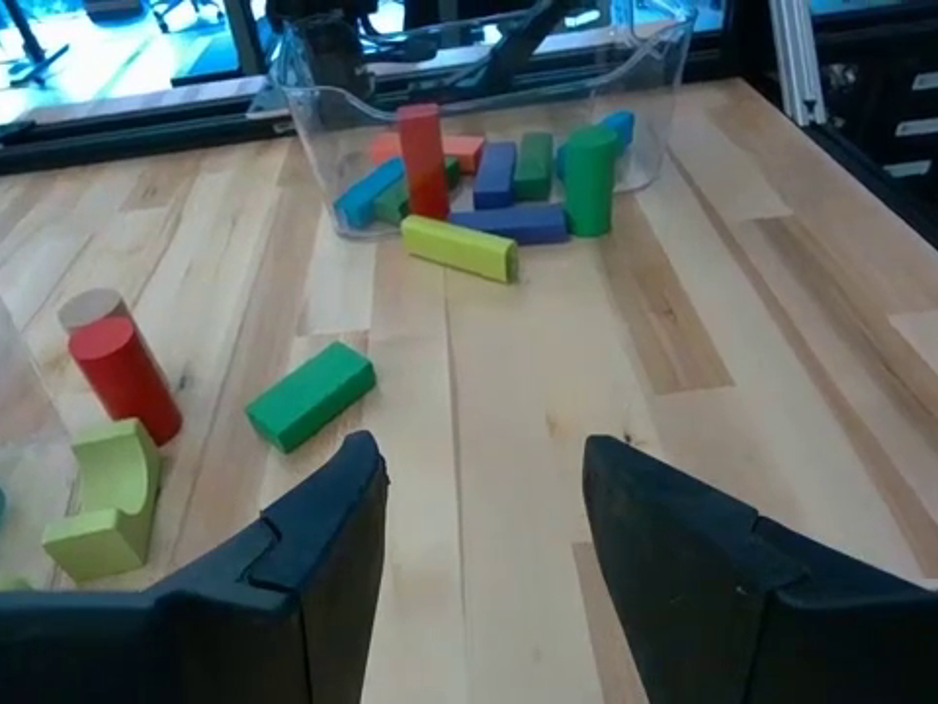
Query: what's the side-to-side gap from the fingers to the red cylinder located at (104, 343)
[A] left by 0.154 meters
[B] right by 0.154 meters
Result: A
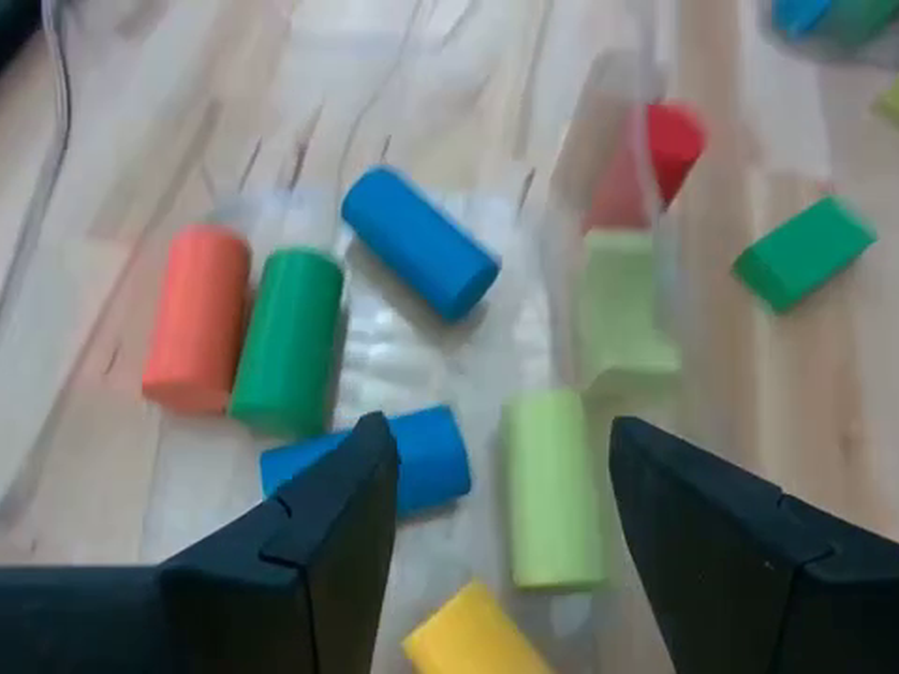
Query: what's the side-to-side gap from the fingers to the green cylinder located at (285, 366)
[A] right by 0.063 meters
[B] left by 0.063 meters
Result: B
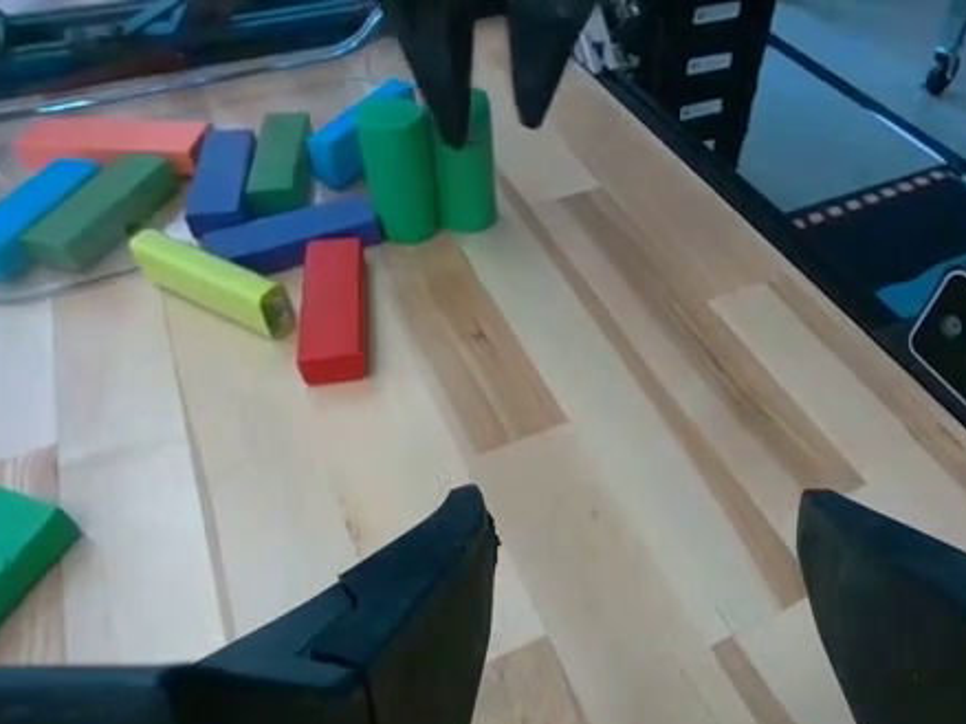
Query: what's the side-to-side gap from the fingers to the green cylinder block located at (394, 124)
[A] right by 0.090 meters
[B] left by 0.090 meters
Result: B
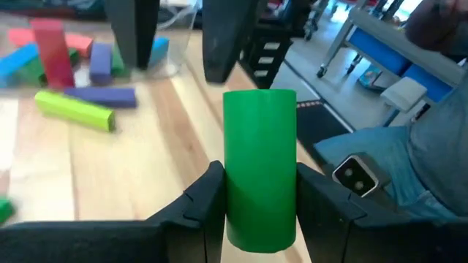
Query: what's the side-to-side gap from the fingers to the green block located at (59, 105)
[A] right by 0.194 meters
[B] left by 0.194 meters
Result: B
